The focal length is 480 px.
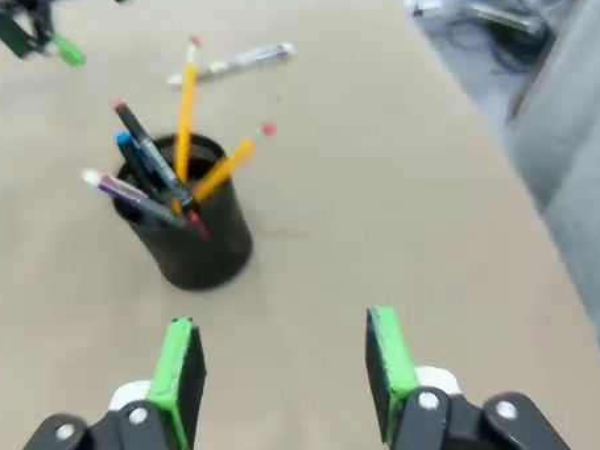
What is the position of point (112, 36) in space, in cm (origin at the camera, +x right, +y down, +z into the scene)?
(-24.4, -24.9, 56.3)

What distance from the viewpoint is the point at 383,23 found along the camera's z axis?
0.530 m

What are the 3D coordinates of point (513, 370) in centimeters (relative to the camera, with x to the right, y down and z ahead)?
(15.7, 10.5, 31.5)

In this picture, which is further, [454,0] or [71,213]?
[454,0]

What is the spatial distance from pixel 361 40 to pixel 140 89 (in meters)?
0.255

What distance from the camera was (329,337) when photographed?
340 mm

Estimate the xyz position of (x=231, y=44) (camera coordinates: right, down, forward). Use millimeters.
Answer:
(-78, -210, 526)

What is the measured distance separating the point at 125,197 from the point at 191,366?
0.186 meters

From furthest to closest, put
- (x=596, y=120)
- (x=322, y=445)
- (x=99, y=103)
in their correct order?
(x=99, y=103), (x=596, y=120), (x=322, y=445)

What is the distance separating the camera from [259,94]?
47.6 centimetres

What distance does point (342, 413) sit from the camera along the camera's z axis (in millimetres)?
311

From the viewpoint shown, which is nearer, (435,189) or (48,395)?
(48,395)

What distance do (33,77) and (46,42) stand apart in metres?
0.230

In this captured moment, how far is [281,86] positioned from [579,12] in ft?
1.072

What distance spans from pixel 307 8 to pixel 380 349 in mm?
525

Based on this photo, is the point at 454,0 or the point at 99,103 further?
the point at 454,0

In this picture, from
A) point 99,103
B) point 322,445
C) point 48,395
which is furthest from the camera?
point 99,103

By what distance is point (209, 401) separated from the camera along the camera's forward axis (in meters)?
0.320

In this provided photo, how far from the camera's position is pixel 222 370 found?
0.333m

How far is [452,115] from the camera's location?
44.5cm

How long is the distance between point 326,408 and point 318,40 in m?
0.395

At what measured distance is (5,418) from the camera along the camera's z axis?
0.315 metres

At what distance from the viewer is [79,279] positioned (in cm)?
37.8
